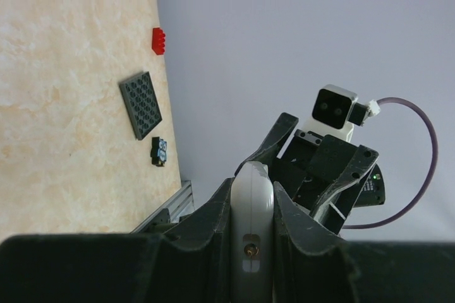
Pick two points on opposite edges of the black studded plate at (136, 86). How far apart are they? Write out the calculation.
Actual span ≈ 13.0 cm
Opposite edges: (133, 76), (149, 131)
Span in pixels = √((149 − 133)² + (131 − 76)²) = 57 px
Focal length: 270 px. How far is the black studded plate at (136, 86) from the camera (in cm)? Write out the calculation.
Distance from the camera = focal length × actual span ÷ span in pixels = 270 × 13.0 ÷ 57 = 61.6 cm
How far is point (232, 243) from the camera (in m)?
0.098
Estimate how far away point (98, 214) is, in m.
0.466
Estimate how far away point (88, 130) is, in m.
0.457
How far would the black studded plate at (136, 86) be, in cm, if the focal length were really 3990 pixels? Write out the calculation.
Distance from the camera = focal length × actual span ÷ span in pixels = 3990 × 13.0 ÷ 57 = 910.0 cm
